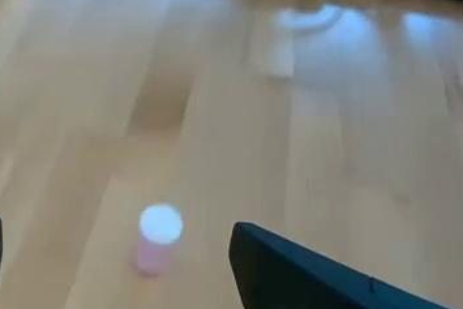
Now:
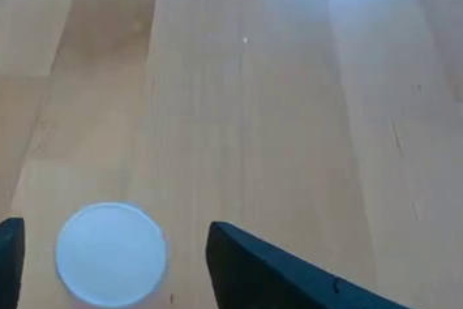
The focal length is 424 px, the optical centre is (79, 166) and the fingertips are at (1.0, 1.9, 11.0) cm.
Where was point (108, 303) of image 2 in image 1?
[160, 243]
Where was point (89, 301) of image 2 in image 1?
[153, 242]
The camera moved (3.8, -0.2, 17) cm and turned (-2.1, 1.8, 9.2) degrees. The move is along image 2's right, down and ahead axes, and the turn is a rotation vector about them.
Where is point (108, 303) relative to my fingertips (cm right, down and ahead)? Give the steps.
In image 1: (160, 243)
Lens distortion: small
Corrected for the turn = (160, 243) rotated by (2.1, -1.8, -9.2) degrees = (156, 214)
Shift in y = 214 - 303 = -89 px
Pixels from centre = 214 - 166 = 48 px
Depth = (focal length × move down - pixels from centre × move ahead) / shift = (424 × (-0.2) - 48 × 17) / (-89) = (-84.8 - 816) / (-89) = -900.8 / (-89) = 10.1 cm
Right of the camera = (x - centre x) × depth / focal length = (108 - 79) × 10.1 / 424 = 0.7 cm
Down from the camera = (y - centre y) × depth / focal length = (303 - 166) × 10.1 / 424 = 3.3 cm
From the fingertips = (right, down, depth) - fingertips = (0.7, 3.3, 10.1) - (1.0, 1.9, 11.0) = (-0.3, 1.4, -0.9) cm
Is that point where the fingertips would close? yes
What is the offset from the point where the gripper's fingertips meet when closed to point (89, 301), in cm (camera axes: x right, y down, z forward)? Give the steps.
In image 1: (153, 242)
Lens distortion: small
Corrected for the turn = (153, 242) rotated by (2.1, -1.8, -9.2) degrees = (149, 214)
Shift in y = 214 - 301 = -87 px
Pixels from centre = 214 - 166 = 48 px
Depth = (focal length × move down - pixels from centre × move ahead) / shift = (424 × (-0.2) - 48 × 17) / (-87) = (-84.8 - 816) / (-87) = -900.8 / (-87) = 10.4 cm
Right of the camera = (x - centre x) × depth / focal length = (89 - 79) × 10.4 / 424 = 0.2 cm
Down from the camera = (y - centre y) × depth / focal length = (301 - 166) × 10.4 / 424 = 3.3 cm
From the fingertips = (right, down, depth) - fingertips = (0.2, 3.3, 10.4) - (1.0, 1.9, 11.0) = (-0.8, 1.4, -0.6) cm
Is that point where the fingertips would close? maybe
